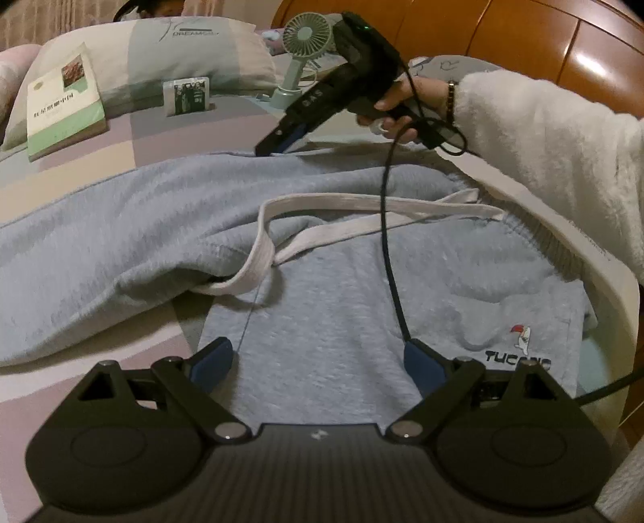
The estimated depth of the surface at (141, 284) from the camera is 14.4 centimetres.
Along the camera's viewing axis, the surface at (488, 285) is 21.6 centimetres out.
The distance from the camera to the surface at (224, 31) is 50.0 centimetres.
